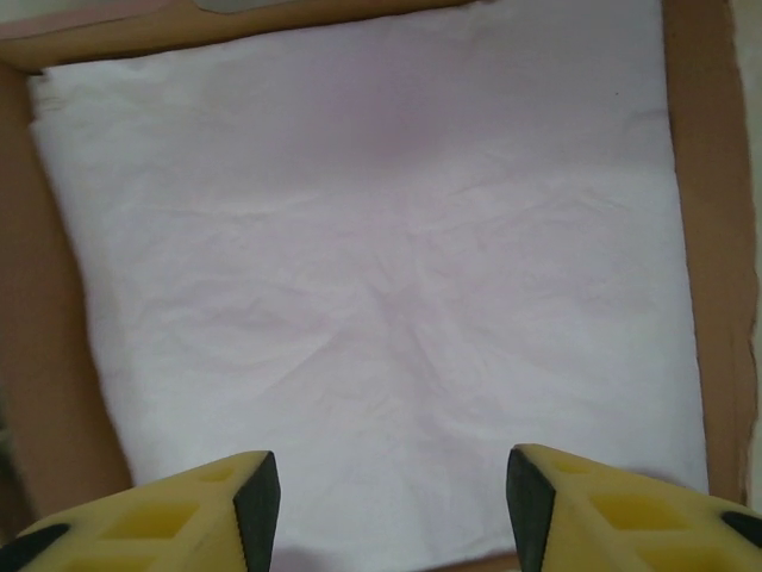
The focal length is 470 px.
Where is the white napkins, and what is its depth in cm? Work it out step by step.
Position in the image: (381, 274)
Edges: (90, 337), (683, 253)
Size in the image = √((683 - 90)² + (337 - 253)²) = 599 px
True size ≈ 20.7 cm
Depth = focal length × true size / size in the image = 470 × 20.7 / 599 = 16.2 cm
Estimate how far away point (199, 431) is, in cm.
16.7
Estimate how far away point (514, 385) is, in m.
0.169
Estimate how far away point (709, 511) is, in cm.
6.3
